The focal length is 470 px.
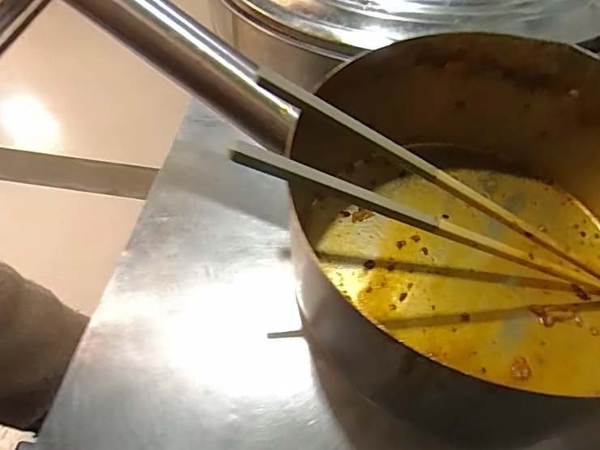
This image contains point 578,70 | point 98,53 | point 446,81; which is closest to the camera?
point 578,70

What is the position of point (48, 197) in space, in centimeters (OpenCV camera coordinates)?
(-76.5, -8.2, 141.8)

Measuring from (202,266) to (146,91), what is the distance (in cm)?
233.9

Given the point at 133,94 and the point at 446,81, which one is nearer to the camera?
the point at 446,81

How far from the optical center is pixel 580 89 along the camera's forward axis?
0.262 meters

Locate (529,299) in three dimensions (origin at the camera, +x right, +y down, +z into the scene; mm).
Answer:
(130, 43, 264)

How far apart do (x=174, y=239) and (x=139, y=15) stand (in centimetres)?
13.0

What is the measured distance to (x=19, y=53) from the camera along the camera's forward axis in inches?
88.39

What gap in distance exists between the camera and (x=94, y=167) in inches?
57.31

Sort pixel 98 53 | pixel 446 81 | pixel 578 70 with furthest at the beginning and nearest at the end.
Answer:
1. pixel 98 53
2. pixel 446 81
3. pixel 578 70

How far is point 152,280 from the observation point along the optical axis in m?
0.274

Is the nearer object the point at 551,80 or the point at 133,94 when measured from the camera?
the point at 551,80

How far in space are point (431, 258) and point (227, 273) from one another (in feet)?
0.403

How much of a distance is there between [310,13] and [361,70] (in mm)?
199

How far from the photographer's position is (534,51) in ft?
0.865

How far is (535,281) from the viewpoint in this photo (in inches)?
10.58

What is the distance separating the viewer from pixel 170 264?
11.05 inches

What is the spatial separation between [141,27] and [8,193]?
4.554 feet

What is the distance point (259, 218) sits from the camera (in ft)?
0.988

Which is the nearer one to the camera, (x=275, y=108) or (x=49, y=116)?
(x=275, y=108)

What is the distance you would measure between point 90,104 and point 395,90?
8.064 feet

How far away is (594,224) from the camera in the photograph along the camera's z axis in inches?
11.41

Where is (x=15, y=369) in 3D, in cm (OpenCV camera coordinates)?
(-18.1, 9.2, 29.7)
